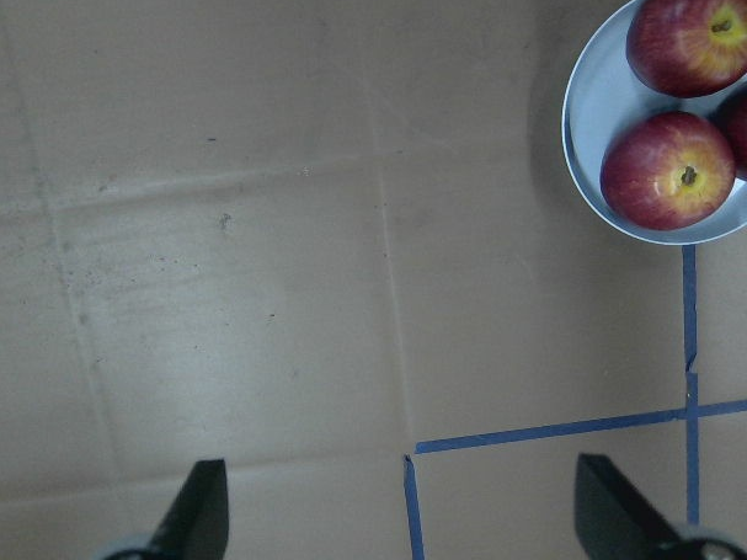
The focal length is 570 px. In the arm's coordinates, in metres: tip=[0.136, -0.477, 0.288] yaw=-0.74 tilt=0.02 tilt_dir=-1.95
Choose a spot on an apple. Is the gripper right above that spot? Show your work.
Apple: at (668, 169)
Going straight down, the gripper lands at: (371, 295)
Offset right in the picture ≈ 0.189 m
Offset up in the picture ≈ 0.090 m
Picture right, in the arm's axes = (cos(yaw), sin(yaw)) = (cos(-0.74), sin(-0.74)) = (0.738, -0.674)
Picture up, in the arm's axes = (-sin(yaw), cos(yaw)) = (0.674, 0.738)
Move = offset right * picture right + offset up * picture up = 0.189 * (0.738, -0.674) + 0.090 * (0.674, 0.738) = (0.200, -0.061) m
Target = tip + move = (0.136, -0.477) + (0.200, -0.061) = (0.336, -0.538) m
Length of the move = sqrt(0.200^2 + (-0.061)^2) = 0.209 m
Lined up (within 0.02 m)? 0.209 >= 0.02, so no
